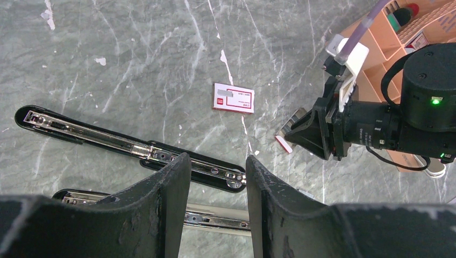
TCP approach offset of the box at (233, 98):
187mm.
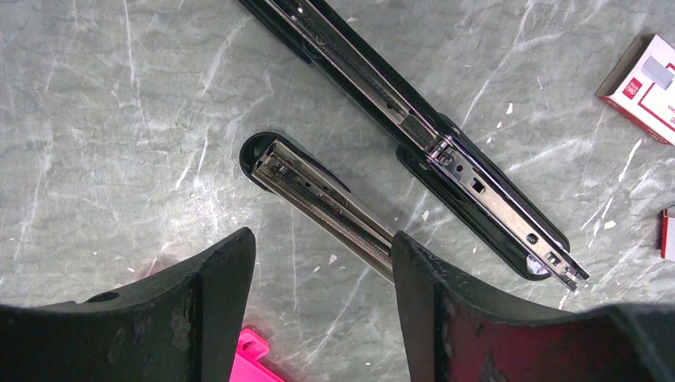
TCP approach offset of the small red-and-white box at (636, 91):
95mm.
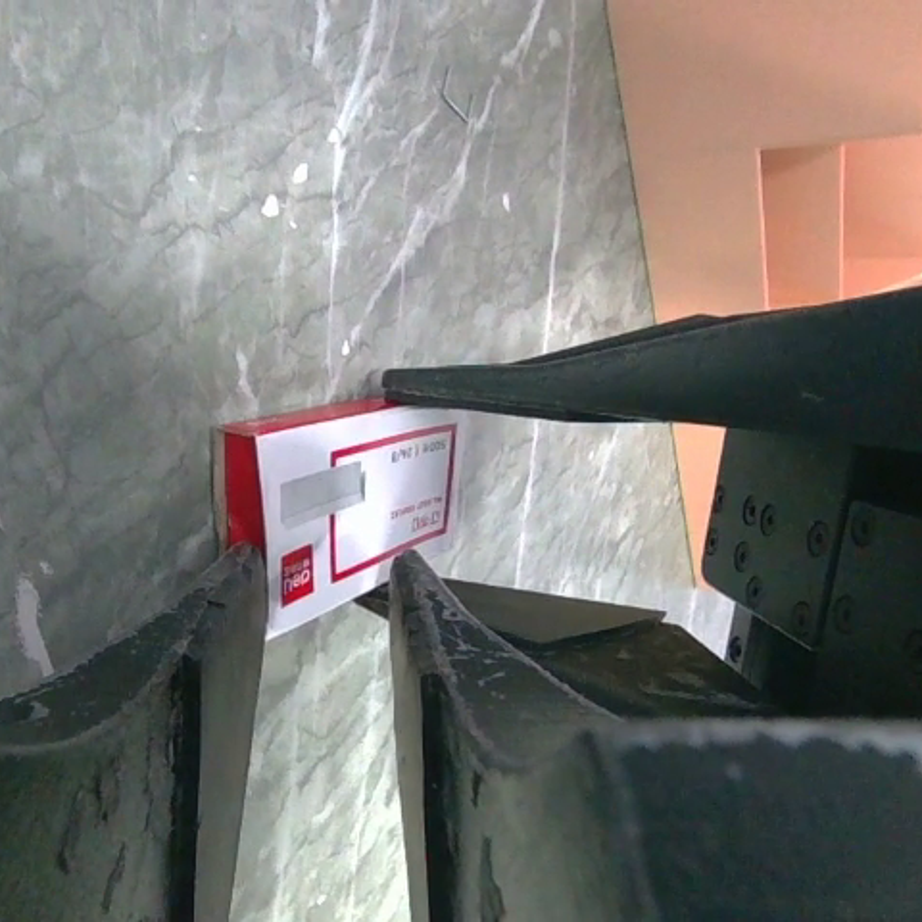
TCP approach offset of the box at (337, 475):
20mm.
